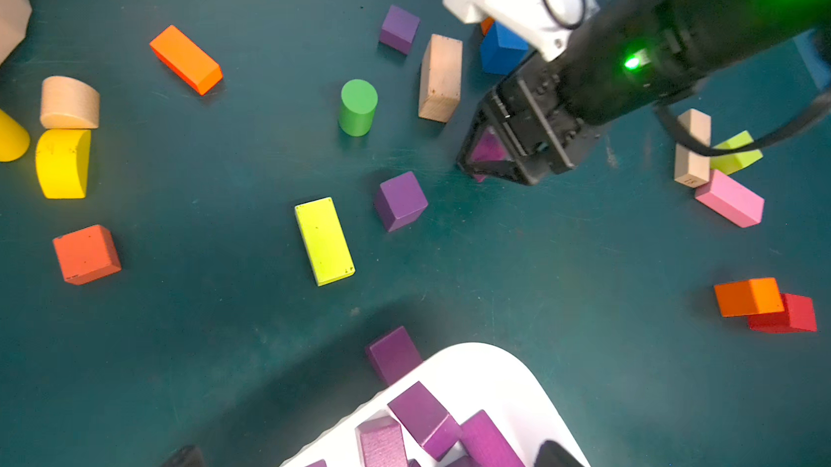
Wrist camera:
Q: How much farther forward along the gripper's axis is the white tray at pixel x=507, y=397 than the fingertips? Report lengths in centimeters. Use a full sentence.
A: The fingertips would draw even with the white tray at pixel x=507, y=397 after a forward move of 11.1 cm.
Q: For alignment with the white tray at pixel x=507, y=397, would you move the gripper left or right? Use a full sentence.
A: To line up with the white tray at pixel x=507, y=397, the gripper must shift right.
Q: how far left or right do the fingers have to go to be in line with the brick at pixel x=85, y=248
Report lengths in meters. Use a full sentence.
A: The arm's lateral step to align the jaws with the brick at pixel x=85, y=248 is 0.191 m left.
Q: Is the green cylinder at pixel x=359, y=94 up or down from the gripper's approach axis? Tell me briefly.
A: It's up.
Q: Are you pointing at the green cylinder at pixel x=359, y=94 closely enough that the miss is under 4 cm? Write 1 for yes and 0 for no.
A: 0
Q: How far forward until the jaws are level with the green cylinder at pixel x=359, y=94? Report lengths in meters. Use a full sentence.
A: For the fingertips to be even with the green cylinder at pixel x=359, y=94, the arm must advance 0.230 m.
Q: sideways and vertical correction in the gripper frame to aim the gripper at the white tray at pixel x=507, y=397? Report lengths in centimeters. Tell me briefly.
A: Move 10.1 cm right and 10.2 cm down.
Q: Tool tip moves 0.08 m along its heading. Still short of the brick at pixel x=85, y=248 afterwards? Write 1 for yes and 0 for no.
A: 1
